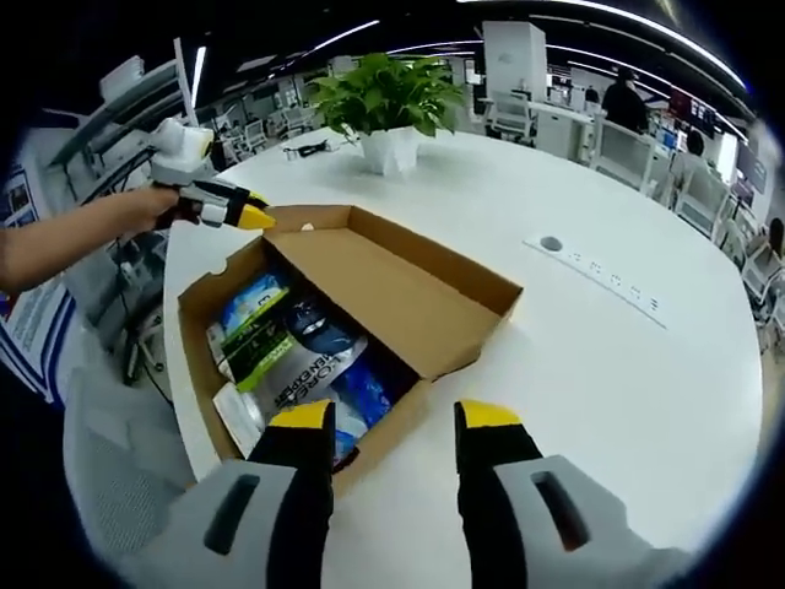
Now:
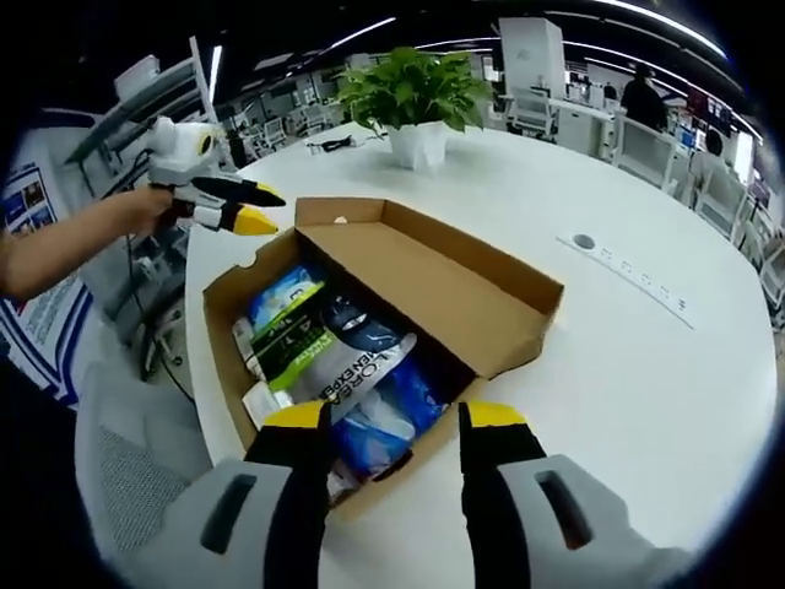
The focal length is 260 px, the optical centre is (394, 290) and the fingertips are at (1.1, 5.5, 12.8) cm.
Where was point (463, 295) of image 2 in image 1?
[418, 299]
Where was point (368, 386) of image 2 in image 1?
[322, 387]
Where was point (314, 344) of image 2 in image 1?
[277, 347]
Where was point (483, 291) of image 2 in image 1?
[441, 295]
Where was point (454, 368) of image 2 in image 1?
[401, 370]
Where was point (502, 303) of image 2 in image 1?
[458, 306]
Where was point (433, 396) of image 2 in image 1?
[387, 397]
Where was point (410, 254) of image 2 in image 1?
[371, 260]
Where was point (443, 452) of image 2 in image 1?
[400, 449]
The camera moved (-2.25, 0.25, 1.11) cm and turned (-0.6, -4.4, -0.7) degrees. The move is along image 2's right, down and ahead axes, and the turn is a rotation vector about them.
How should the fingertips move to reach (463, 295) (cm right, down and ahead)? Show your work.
Match in image 1: (418, 299)
Lens distortion: small
Corrected for the turn = (418, 299) rotated by (0.6, 4.4, 0.7) degrees = (438, 297)
Disparity in x = 438 - 463 = -25 px
Pixels from centre = 438 - 394 = 44 px
Depth = (focal length * move right - pixels from centre * move ahead) / disparity = (260 * (-2.25) - 44 * 1.11) / (-25) = (-585 - 48.84) / (-25) = -633.84 / (-25) = 25.4 cm
Right of the camera: about 6.9 cm
Down from the camera: about 0.5 cm
Offset = (right, down, depth) - fingertips = (6.9, 0.5, 25.4) - (1.1, 5.5, 12.8) = (5.8, -5.0, 12.6) cm
Between the fingers? no
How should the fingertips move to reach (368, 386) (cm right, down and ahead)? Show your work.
Match in image 1: (322, 387)
Lens distortion: too large to triangulate
Depth by eye: about 17.8 cm
Right of the camera: about -1.9 cm
Down from the camera: about 7.0 cm
Offset = (right, down, depth) - fingertips = (-1.9, 7.0, 17.8) - (1.1, 5.5, 12.8) = (-3.0, 1.5, 5.0) cm
Between the fingers? no
